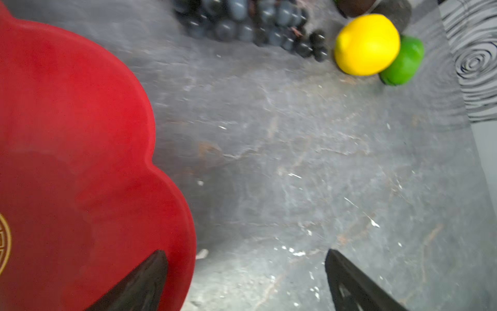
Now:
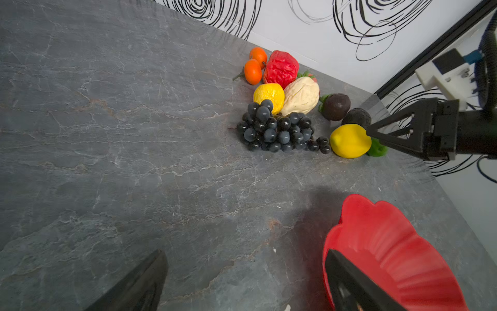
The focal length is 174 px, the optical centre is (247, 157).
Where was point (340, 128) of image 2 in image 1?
[354, 22]
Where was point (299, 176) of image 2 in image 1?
[269, 90]
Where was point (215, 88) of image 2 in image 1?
out of view
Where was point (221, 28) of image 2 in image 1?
out of view
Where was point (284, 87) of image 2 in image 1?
out of view
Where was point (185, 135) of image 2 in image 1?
out of view
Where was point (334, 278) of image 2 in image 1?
on the gripper
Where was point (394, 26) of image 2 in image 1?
out of view
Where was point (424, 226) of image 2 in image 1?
[430, 178]
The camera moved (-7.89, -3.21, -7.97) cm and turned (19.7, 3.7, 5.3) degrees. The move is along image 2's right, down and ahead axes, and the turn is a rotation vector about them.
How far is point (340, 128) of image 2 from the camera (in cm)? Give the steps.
Match in image 1: (354, 22)
Lens distortion: small, but non-square pixels can throw off triangulation
Depth ≈ 34.9 cm
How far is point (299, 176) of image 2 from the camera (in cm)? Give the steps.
Match in image 1: (269, 90)
Lens distortion: small, but non-square pixels can throw off triangulation
Depth ≈ 29.2 cm
